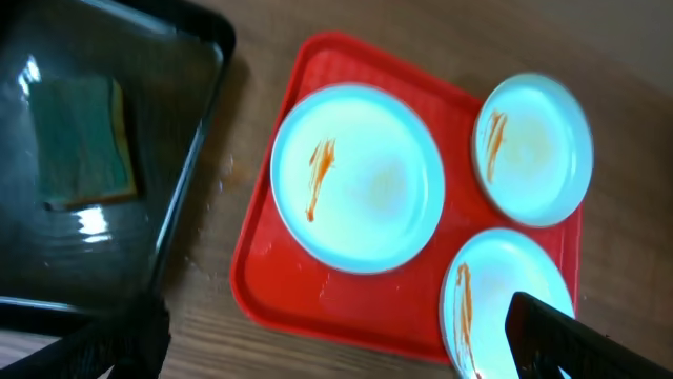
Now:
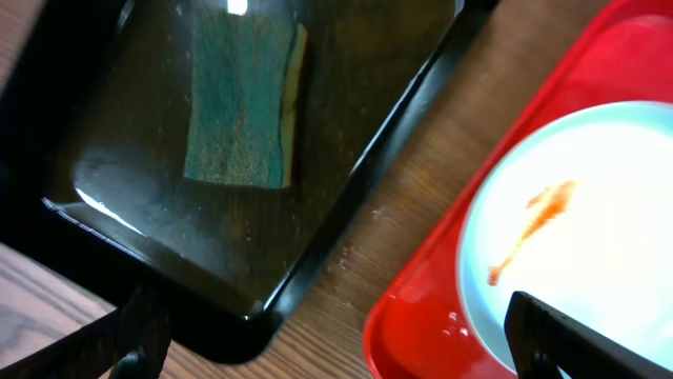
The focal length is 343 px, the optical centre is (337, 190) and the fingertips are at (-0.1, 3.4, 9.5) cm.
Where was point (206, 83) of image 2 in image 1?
[45, 133]
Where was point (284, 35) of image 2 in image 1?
[103, 84]
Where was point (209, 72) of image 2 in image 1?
[46, 125]
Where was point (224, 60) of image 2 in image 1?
[58, 114]
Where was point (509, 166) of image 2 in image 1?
[287, 140]
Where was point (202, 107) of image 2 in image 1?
[45, 146]
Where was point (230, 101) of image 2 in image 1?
[69, 138]
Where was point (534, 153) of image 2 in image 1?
[299, 128]
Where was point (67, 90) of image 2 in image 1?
out of view
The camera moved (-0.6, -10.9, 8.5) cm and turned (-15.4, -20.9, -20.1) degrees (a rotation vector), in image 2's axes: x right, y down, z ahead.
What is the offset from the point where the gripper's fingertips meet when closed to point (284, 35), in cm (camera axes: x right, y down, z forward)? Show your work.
In image 1: (103, 84)
Lens distortion: small
With the camera's turn undone = (103, 84) rotated by (15.4, 20.9, 20.1) degrees = (297, -59)
Disparity in y = -59 - 35 = -94 px
Pixels from centre = -59 - 190 = -249 px
Depth = (focal length * move down - pixels from centre * move ahead) / disparity = (343 * (-10.9) - (-249) * 8.5) / (-94) = (-3738.7 - (-2116.5)) / (-94) = -1622.2 / (-94) = 17.3 cm
Right of the camera = (x - centre x) * depth / focal length = (284 - 337) * 17.3 / 343 = -2.7 cm
Down from the camera = (y - centre y) * depth / focal length = (35 - 190) * 17.3 / 343 = -7.8 cm
Offset = (right, down, depth) - fingertips = (-2.7, -7.8, 17.3) - (-0.1, 3.4, 9.5) = (-2.6, -11.2, 7.8) cm
Between the fingers? no
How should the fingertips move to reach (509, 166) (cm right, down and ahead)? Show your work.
In image 1: (287, 140)
Lens distortion: small
With the camera's turn undone = (287, 140) rotated by (15.4, 20.9, 20.1) degrees = (453, 45)
Disparity in y = 45 - 166 = -121 px
Pixels from centre = 45 - 190 = -145 px
Depth = (focal length * move down - pixels from centre * move ahead) / disparity = (343 * (-10.9) - (-145) * 8.5) / (-121) = (-3738.7 - (-1232.5)) / (-121) = -2506.2 / (-121) = 20.7 cm
Right of the camera = (x - centre x) * depth / focal length = (509 - 337) * 20.7 / 343 = 10.4 cm
Down from the camera = (y - centre y) * depth / focal length = (166 - 190) * 20.7 / 343 = -1.4 cm
Offset = (right, down, depth) - fingertips = (10.4, -1.4, 20.7) - (-0.1, 3.4, 9.5) = (10.5, -4.8, 11.2) cm
Between the fingers? no
